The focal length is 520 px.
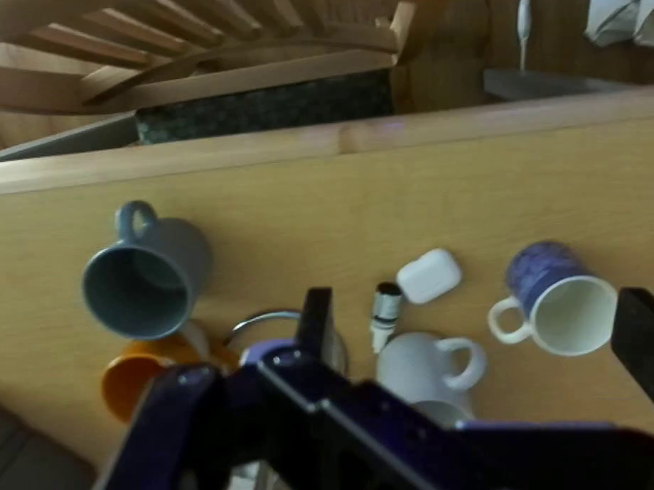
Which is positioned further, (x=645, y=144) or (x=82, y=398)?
(x=82, y=398)

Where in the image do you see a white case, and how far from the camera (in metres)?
(429, 275), 0.510 metres

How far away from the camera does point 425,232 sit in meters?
0.511

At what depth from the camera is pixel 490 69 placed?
1224 mm

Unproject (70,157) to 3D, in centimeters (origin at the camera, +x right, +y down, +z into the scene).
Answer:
(-23.6, -8.1, 50.9)

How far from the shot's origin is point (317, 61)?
0.767 metres

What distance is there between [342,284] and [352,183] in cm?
10.7

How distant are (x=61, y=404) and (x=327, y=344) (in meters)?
0.562

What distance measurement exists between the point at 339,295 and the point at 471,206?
0.162m

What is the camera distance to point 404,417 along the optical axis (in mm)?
88

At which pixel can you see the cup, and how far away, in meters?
(127, 379), 0.522 meters

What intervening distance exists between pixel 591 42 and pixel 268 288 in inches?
42.97

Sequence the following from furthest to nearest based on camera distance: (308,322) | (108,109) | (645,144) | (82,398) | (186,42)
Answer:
(108,109)
(186,42)
(82,398)
(645,144)
(308,322)

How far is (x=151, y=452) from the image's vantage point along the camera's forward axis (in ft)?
0.294

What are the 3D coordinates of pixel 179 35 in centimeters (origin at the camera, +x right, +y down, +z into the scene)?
(-15.5, -22.4, 57.3)

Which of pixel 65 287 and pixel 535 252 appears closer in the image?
pixel 535 252

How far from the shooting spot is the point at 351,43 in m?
0.651

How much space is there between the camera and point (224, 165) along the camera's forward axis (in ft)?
1.621

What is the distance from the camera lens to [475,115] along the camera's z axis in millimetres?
472
